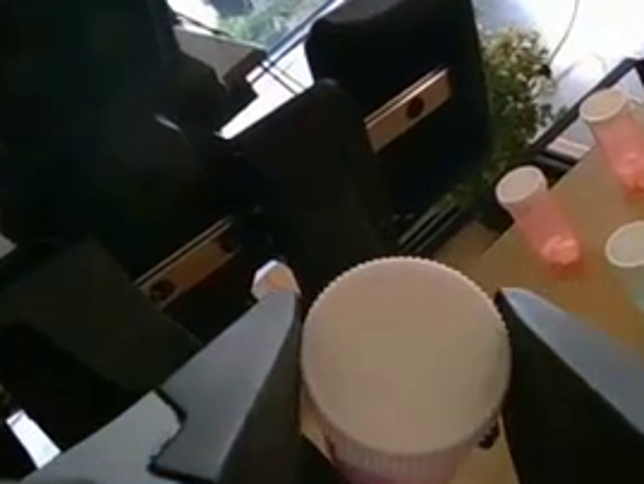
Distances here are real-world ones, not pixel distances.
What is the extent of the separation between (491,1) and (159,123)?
118.93 inches

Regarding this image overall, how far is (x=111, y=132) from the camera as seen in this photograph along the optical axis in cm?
17.0

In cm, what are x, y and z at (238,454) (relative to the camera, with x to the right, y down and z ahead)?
(-0.7, 1.7, 6.6)

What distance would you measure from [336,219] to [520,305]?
0.091 metres

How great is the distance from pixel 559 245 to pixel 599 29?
223.7cm

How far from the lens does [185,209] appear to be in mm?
185

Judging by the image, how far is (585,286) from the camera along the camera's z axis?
1.366ft

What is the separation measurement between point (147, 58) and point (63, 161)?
0.094 ft

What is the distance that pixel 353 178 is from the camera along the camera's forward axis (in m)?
0.185

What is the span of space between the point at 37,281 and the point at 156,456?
0.105m

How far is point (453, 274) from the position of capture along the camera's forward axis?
9.9 cm

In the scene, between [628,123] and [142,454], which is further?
[628,123]

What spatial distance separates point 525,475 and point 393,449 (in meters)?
0.016

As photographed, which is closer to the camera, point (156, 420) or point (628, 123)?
point (156, 420)

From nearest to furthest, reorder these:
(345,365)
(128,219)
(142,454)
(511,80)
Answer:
1. (142,454)
2. (345,365)
3. (128,219)
4. (511,80)

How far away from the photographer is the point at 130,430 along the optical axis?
68mm

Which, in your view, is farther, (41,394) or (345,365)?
(41,394)

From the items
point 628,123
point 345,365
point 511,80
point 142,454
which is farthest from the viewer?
point 511,80

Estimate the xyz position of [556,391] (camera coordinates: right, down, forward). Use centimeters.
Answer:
(2.5, 1.6, 8.3)

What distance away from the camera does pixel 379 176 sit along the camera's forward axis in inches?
7.46

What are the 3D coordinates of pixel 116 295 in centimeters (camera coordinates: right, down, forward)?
(-4.2, 1.1, 16.0)

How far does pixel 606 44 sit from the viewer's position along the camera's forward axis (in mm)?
2350

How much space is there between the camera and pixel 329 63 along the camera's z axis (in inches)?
8.08
